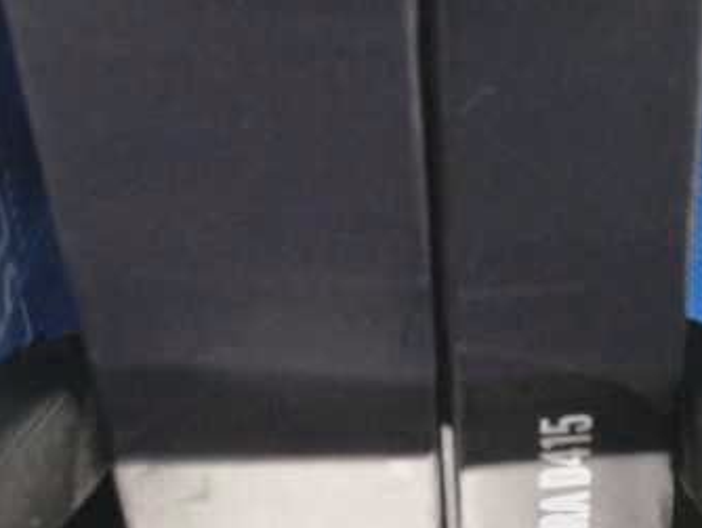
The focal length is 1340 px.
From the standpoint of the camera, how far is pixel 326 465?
0.420ft

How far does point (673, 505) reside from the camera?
0.132 m

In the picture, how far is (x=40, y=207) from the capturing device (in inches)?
6.96

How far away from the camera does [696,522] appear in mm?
138

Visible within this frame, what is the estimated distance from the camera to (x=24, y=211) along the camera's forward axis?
6.63 inches

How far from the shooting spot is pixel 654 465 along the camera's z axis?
0.425 feet

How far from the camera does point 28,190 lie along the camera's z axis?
171 millimetres

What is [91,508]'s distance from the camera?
0.489 ft
